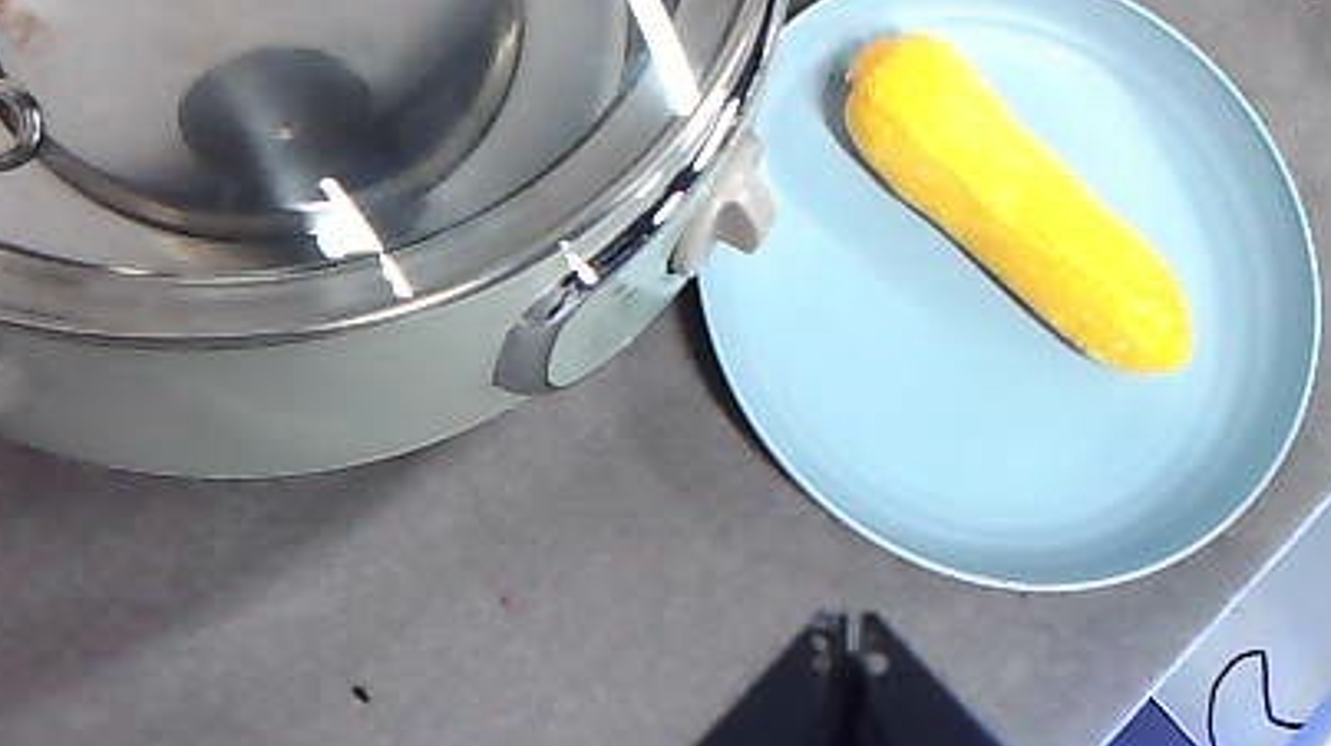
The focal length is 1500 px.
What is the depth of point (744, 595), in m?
0.425
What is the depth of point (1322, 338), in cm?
49.2
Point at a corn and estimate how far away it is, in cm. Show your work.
Position in the image: (936, 130)
Opposite edges: (860, 54), (1175, 369)
Span in the image = √((1175 - 860)² + (369 - 54)²) = 445 px
Physical span ≈ 13.4 cm
Distance from the camera = focal length · physical span / span in the image = 1500 · 13.4 / 445 = 45.2 cm
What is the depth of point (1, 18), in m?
0.355
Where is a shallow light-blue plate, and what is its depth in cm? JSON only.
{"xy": [936, 417], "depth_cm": 44.9}
